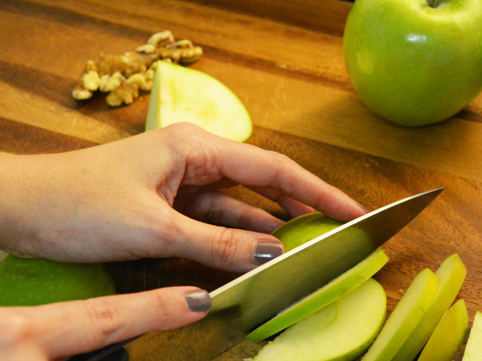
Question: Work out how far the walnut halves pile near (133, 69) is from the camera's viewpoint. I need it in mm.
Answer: It's roughly 515 millimeters from the lens.

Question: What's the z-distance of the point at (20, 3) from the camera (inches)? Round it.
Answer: I'd say 23 inches.

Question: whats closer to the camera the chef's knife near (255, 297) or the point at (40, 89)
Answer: The chef's knife near (255, 297) sits closer.

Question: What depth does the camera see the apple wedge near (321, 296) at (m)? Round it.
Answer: 0.36 meters or so.

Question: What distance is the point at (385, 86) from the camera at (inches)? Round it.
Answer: Around 18 inches.

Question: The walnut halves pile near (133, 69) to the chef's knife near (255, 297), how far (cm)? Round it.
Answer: Just about 22 centimeters.

